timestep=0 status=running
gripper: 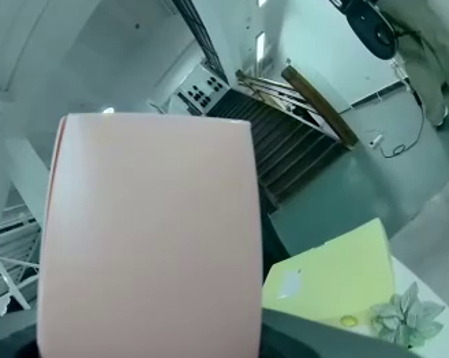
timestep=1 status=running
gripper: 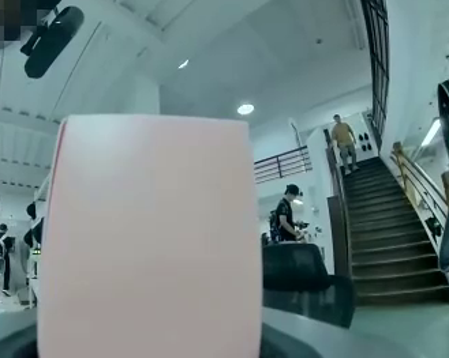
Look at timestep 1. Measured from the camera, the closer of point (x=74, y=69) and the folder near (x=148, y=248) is the folder near (x=148, y=248).
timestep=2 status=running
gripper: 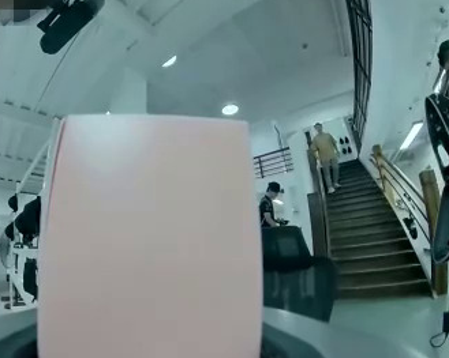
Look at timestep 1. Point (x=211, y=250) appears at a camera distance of 7.3 centimeters.
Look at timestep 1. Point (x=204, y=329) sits 6.5 centimeters from the camera.
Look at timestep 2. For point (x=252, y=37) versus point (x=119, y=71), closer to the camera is point (x=119, y=71).
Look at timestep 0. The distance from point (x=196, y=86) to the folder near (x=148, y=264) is 885.8 centimeters.
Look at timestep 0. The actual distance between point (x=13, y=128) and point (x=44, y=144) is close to 448.1 centimeters.
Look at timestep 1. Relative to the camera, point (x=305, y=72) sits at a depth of 623.5 centimeters.
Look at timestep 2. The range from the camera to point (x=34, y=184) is 173.7 centimeters.
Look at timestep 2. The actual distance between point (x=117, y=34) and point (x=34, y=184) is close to 192.8 centimeters.
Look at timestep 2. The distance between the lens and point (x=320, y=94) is 687.6 centimeters.
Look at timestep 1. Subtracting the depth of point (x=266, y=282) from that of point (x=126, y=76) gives 100.4 centimeters.
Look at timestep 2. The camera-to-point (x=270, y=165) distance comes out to 743.3 centimeters.
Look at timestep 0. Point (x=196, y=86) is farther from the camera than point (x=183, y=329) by 795.0 centimeters.
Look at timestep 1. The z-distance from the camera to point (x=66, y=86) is 168.7 centimeters.
